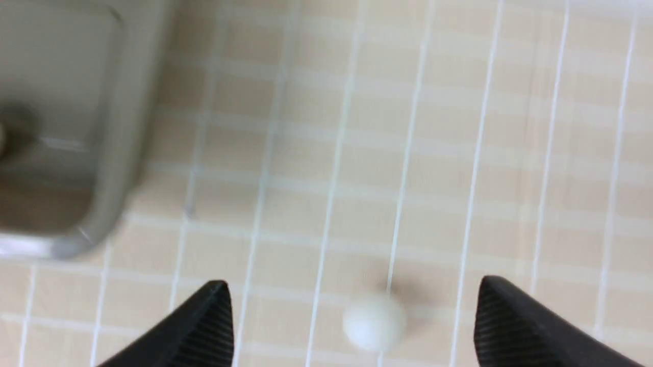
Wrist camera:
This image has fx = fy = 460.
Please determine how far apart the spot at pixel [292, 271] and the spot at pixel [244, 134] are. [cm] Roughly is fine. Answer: approx 10 centimeters
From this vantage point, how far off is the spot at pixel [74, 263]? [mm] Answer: Its depth is about 312 millimeters.
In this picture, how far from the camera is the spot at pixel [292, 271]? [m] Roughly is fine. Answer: Close to 0.31 meters.
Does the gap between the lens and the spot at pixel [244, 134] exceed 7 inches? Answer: Yes.
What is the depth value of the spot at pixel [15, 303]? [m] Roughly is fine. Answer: Close to 0.31 meters.
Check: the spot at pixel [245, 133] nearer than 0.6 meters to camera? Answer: Yes.
